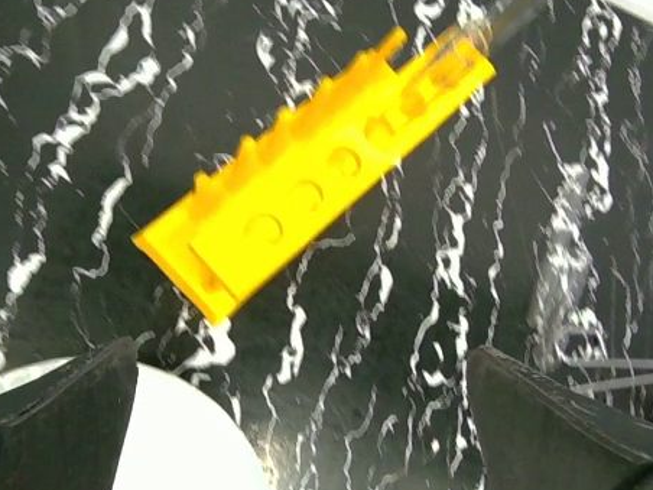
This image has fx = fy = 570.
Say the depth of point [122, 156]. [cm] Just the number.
37.8
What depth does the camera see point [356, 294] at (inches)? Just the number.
16.0
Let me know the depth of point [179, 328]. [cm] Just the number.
36.2
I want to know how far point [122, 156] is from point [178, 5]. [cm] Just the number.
12.6
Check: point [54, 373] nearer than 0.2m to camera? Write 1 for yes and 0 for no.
1
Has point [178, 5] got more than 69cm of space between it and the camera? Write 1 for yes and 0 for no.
0
